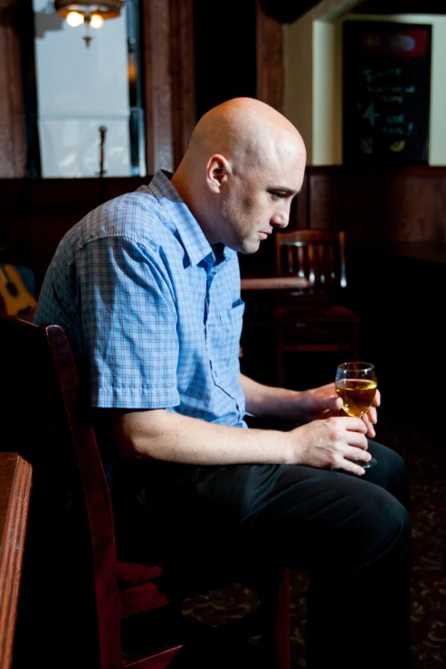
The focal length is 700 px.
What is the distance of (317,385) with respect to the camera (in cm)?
444

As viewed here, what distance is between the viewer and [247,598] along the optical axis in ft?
6.84

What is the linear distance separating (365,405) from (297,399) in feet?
0.56

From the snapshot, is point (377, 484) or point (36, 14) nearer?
point (377, 484)

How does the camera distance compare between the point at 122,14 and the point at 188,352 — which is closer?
the point at 188,352

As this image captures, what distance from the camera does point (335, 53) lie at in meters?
5.33

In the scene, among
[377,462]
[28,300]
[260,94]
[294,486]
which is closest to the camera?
[294,486]

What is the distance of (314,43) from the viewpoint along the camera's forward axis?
527 cm

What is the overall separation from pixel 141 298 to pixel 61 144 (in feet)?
17.1

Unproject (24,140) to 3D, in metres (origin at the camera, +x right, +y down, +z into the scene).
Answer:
(-1.68, -1.64, 5.96)

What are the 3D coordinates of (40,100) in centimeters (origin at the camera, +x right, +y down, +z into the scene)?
(-153, -196, 591)

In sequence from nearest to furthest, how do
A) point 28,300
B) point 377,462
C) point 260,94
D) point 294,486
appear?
point 294,486, point 377,462, point 28,300, point 260,94

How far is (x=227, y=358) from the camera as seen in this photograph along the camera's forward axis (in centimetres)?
150

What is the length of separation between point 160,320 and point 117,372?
0.40ft

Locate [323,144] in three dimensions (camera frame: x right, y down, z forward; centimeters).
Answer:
(78, -147, 545)

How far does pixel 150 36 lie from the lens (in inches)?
233

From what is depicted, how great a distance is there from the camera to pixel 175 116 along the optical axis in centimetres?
609

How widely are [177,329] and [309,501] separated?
15.3 inches

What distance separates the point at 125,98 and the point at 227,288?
195 inches

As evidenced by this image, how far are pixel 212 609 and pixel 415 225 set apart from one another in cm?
436

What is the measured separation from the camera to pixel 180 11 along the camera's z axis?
5.89 m

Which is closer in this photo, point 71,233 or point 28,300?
point 71,233

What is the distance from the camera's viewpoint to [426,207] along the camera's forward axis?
18.6 feet
